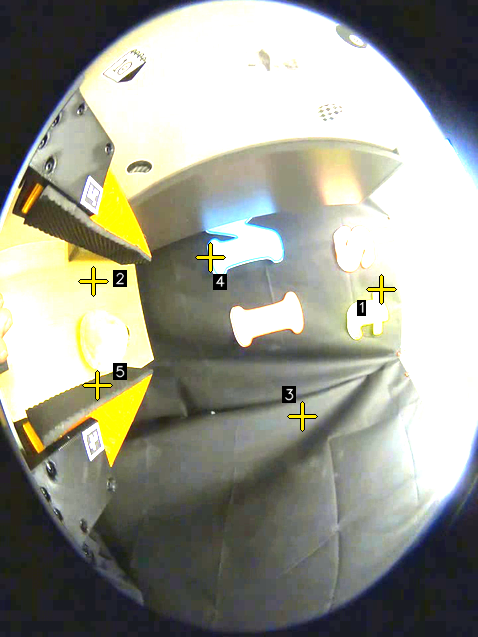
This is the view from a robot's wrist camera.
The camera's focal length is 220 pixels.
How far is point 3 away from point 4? ~0.726 m
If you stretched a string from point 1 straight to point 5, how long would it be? ~1.108 m
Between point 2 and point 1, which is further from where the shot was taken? point 1
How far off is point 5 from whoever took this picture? ~0.089 m
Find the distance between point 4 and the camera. ~0.783 m
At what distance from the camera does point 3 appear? ~0.706 m
